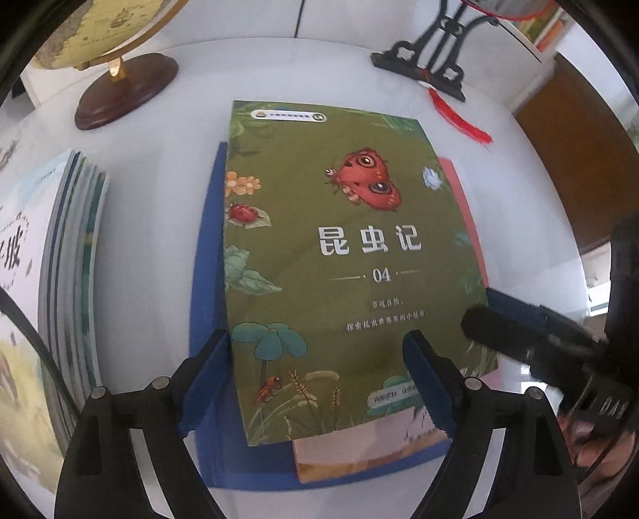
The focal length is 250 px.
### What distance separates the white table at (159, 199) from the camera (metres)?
It's roughly 0.135 m from the lens.

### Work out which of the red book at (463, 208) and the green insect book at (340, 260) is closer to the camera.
That would be the green insect book.

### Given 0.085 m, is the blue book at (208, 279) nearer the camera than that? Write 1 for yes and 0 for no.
0

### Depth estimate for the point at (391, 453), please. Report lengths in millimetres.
About 111 mm.

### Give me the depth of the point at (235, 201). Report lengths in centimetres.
The depth is 12.8 cm.

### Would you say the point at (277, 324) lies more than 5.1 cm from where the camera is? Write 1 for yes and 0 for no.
1

